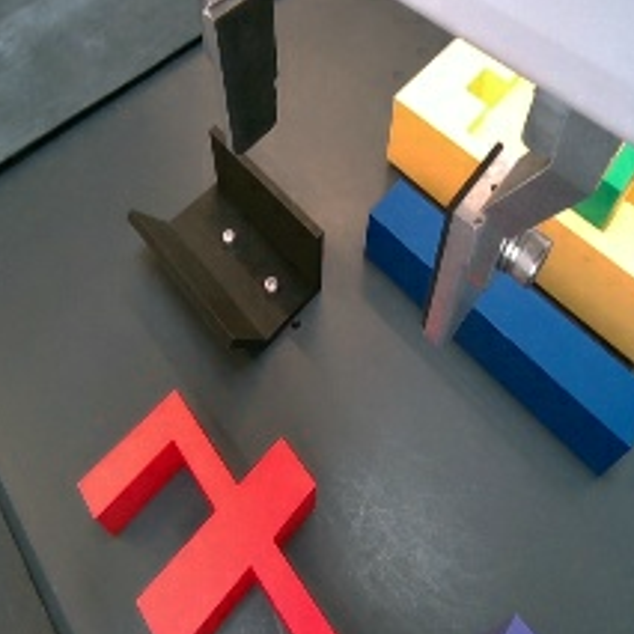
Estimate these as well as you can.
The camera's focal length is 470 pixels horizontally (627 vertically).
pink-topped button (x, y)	No pink-topped button in view.
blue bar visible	YES.
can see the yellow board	YES.
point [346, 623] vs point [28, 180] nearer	point [346, 623]
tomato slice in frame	NO.
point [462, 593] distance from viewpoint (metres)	0.27
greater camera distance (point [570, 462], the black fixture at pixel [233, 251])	black fixture at pixel [233, 251]
